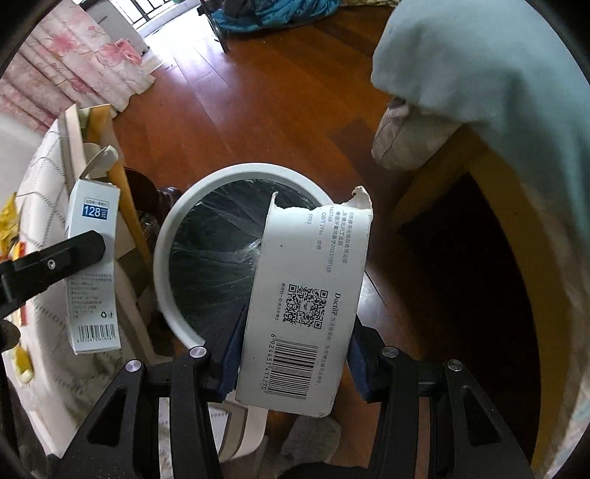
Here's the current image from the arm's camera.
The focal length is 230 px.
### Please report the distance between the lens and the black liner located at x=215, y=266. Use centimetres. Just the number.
37.0

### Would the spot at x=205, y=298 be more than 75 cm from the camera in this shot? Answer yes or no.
No

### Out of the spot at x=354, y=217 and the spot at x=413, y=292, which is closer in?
spot at x=354, y=217

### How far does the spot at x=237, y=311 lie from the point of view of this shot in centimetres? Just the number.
10.7

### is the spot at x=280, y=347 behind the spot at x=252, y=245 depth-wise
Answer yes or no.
No

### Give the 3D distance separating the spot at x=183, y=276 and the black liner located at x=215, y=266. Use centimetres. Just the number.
7.7

